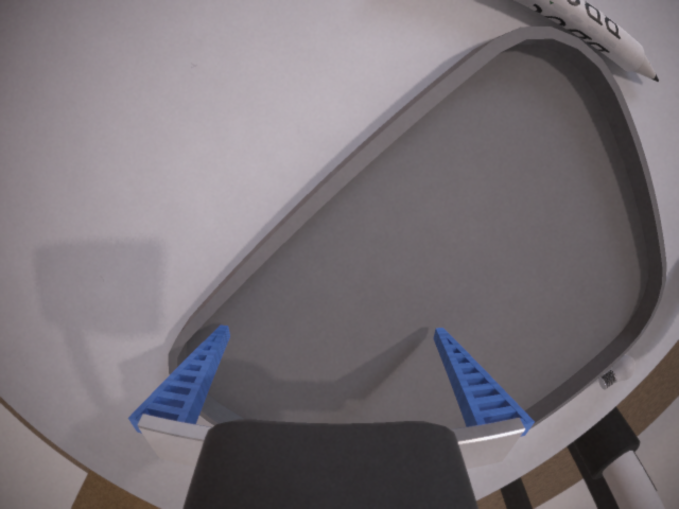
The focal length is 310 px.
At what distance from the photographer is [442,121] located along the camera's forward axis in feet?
0.362

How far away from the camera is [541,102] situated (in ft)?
0.343

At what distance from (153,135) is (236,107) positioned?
41 mm

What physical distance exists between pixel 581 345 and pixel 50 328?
0.382m

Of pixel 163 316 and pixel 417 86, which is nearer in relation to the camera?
pixel 417 86

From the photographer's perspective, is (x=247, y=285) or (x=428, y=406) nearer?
(x=247, y=285)

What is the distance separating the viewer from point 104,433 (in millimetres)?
215

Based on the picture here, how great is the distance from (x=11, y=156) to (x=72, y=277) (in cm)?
9.0

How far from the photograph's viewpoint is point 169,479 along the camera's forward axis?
246 millimetres

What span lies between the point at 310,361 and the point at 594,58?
0.655 feet

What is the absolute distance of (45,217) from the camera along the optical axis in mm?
126

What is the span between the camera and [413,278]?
13.8 cm

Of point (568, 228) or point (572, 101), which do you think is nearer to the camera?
point (572, 101)

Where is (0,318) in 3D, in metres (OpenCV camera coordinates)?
(-0.312, 0.059, 0.161)

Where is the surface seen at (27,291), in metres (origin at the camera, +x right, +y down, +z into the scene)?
(-0.230, 0.027, 0.147)

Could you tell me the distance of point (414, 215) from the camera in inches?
4.97

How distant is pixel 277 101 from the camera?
110 mm

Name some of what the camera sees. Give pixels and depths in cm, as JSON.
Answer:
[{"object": "bulb", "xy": [619, 372], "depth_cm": 16.3}, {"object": "marker", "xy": [596, 32], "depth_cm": 7.7}, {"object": "tray", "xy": [455, 247], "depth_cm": 13.2}]
